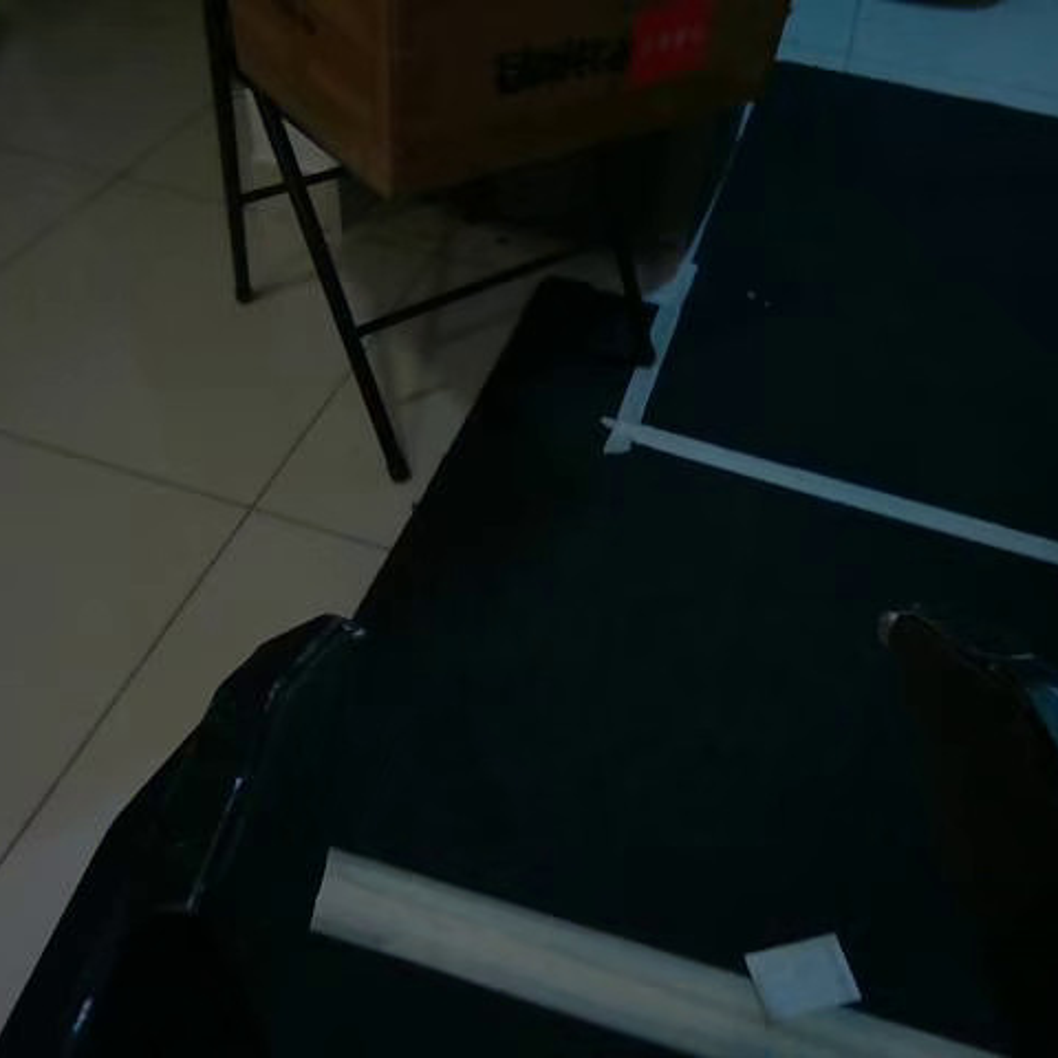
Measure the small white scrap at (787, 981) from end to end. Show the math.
Actual size ≈ 8.0 cm
Edges: (756, 991), (847, 964)
Size in pixels = √((847 - 756)² + (991 - 964)²) = 95 px
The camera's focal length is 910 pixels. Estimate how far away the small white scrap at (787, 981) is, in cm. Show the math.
Depth = focal length · actual size / size in pixels = 910 · 8.0 / 95 = 76.6 cm
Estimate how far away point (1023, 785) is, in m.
0.080
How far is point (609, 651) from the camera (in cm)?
91.3
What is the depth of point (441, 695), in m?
0.871
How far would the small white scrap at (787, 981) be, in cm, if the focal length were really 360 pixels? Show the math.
Depth = focal length · actual size / size in pixels = 360 · 8.0 / 95 = 30.3 cm
